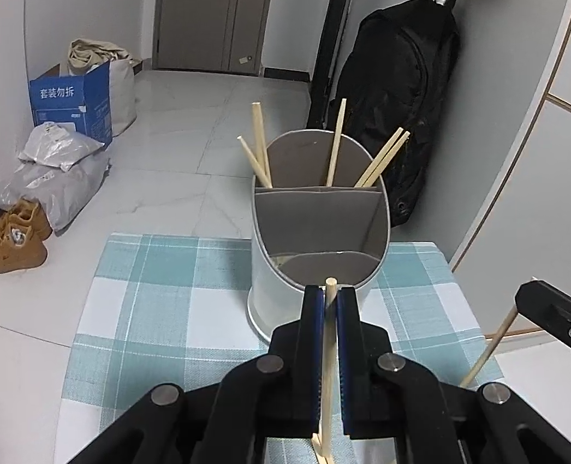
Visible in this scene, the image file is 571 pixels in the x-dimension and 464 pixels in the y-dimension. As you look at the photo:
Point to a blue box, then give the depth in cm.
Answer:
[69, 106], 102.9 cm

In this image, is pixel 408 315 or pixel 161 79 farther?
pixel 161 79

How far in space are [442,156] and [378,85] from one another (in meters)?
0.168

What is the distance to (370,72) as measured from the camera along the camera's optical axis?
0.490 meters

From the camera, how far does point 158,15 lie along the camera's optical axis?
1.981m

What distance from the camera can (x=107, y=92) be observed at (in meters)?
1.206

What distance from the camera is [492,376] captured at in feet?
0.960

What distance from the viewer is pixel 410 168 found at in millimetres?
522

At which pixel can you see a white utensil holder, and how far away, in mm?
(274, 280), 248 mm

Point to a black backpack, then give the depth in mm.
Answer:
(399,84), 432 mm

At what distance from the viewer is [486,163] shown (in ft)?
1.302

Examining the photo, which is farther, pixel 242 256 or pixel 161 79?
pixel 161 79

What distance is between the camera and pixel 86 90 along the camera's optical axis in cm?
102.1

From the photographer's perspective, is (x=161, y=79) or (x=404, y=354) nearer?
(x=404, y=354)

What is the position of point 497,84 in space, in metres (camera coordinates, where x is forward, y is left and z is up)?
(0.360, -0.285, 0.202)

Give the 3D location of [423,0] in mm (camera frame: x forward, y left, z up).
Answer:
(444, -227, 400)

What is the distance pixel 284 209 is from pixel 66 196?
96.1 cm

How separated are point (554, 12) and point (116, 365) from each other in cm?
59.9

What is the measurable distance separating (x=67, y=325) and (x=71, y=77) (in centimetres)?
86.4

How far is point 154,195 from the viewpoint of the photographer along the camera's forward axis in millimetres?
1135
